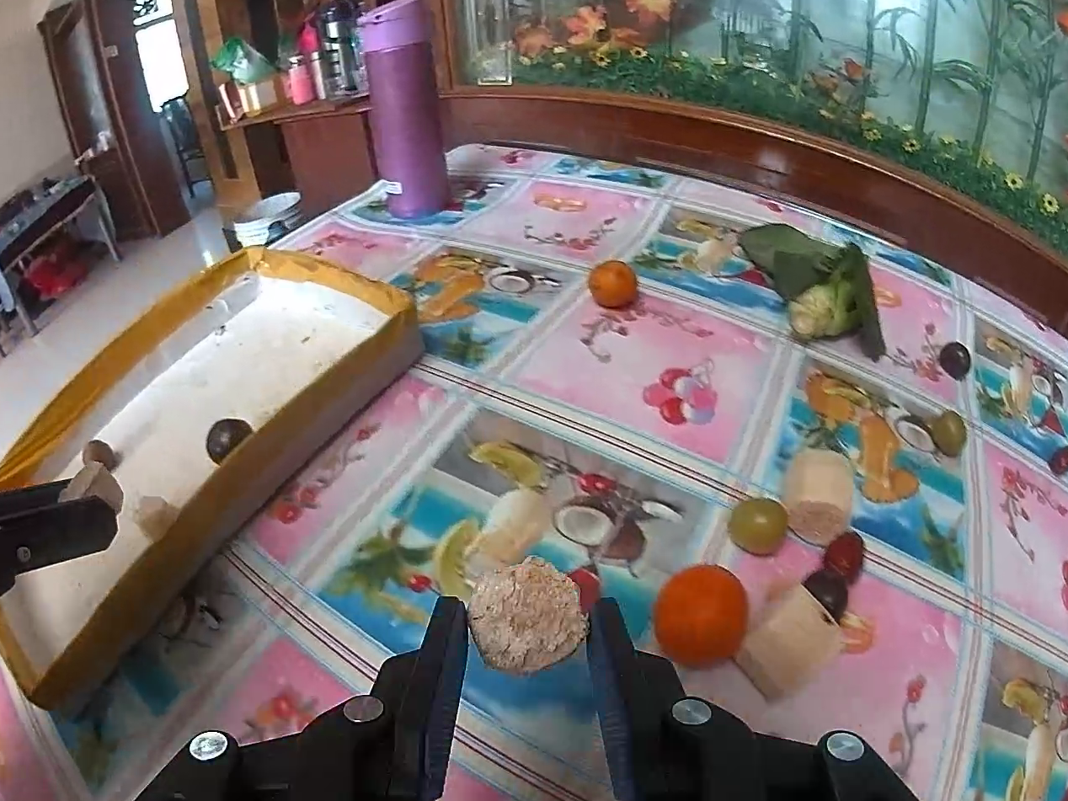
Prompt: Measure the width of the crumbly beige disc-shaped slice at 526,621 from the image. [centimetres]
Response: 2.6 centimetres.

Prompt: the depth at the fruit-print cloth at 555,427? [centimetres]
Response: 25.3 centimetres.

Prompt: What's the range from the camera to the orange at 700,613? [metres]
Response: 0.159 metres.

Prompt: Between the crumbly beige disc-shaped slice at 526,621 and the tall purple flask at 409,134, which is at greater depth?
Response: The tall purple flask.

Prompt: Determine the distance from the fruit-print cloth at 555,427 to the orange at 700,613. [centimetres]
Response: 12.4 centimetres.

